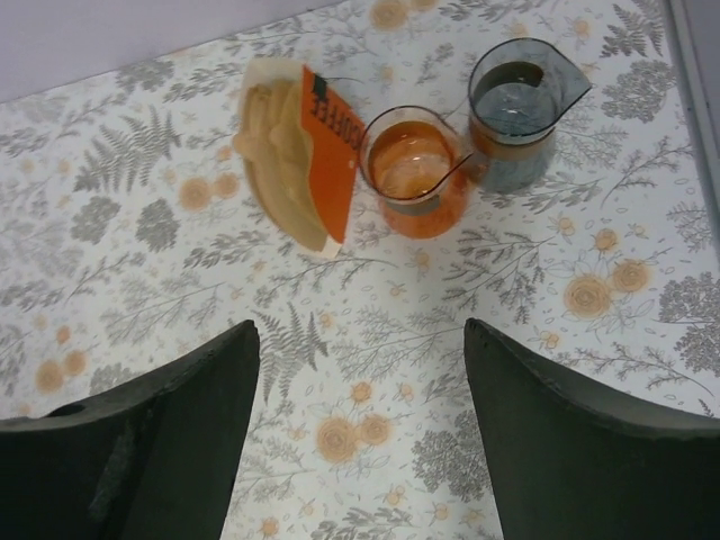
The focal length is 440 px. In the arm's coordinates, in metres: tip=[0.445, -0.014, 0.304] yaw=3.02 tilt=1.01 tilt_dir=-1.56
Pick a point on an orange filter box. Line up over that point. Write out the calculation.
Orange filter box: pixel (296, 141)
Spot straight below the gripper: (428, 329)
Offset right in the picture ~ -0.102 m
Offset up in the picture ~ 0.163 m
Picture right, in the arm's axes = (cos(yaw), sin(yaw)) = (cos(3.02), sin(3.02)) = (-0.993, 0.121)
Picture up, in the arm's axes = (-sin(yaw), cos(yaw)) = (-0.121, -0.993)
Move = offset right * picture right + offset up * picture up = -0.102 * (-0.993, 0.121) + 0.163 * (-0.121, -0.993) = (0.082, -0.174) m
New position = tip + move = (0.445, -0.014) + (0.082, -0.174) = (0.527, -0.188) m
Distance to move = sqrt(0.082**2 + (-0.174)**2) = 0.192 m
Lined up before moving (within 0.02 m)? 0.192 >= 0.02, so no
